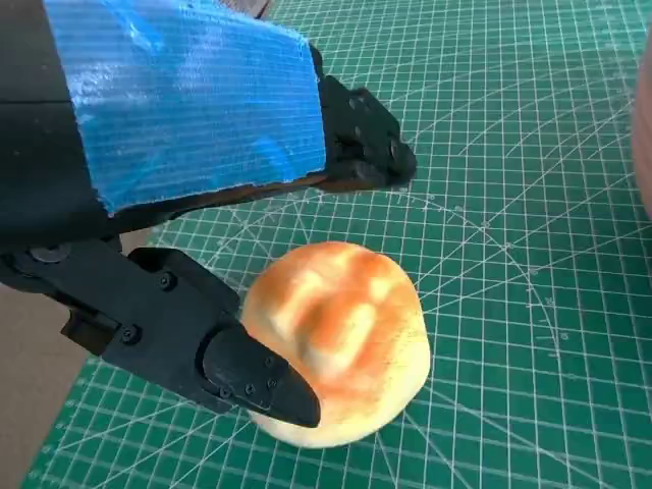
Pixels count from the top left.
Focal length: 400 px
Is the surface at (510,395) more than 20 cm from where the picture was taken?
No
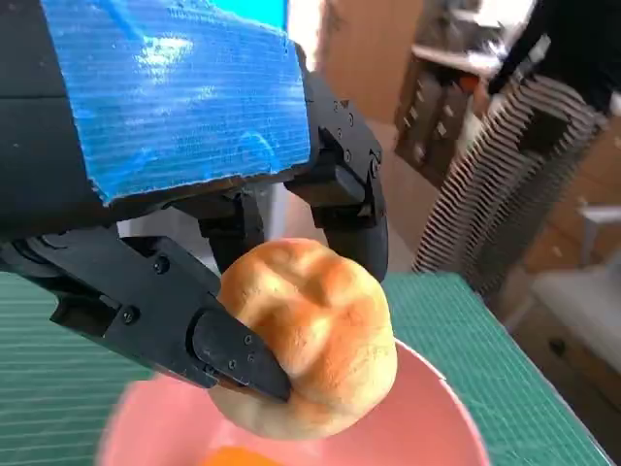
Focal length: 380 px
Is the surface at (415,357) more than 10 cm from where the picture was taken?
Yes
